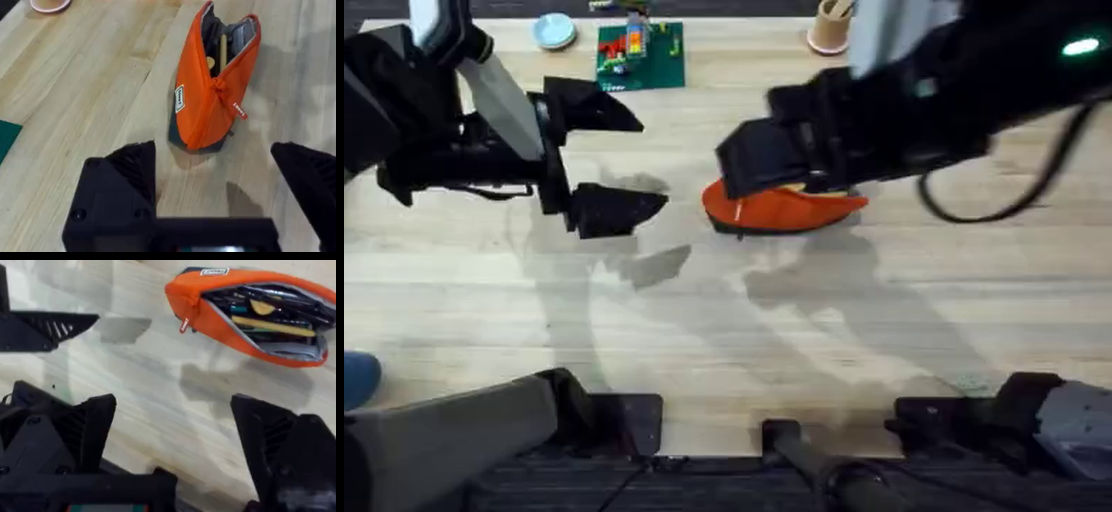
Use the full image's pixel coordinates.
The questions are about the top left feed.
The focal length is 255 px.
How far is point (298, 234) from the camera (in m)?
0.31
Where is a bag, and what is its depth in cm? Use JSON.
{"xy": [204, 99], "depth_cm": 29.9}
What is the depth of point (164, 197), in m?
0.33
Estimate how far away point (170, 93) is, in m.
0.41
